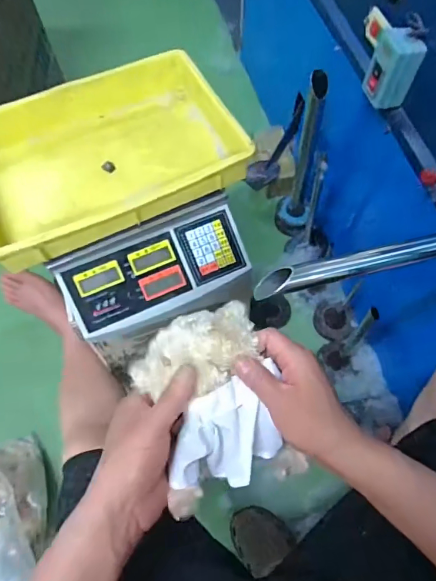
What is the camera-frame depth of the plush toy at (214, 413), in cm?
39.1
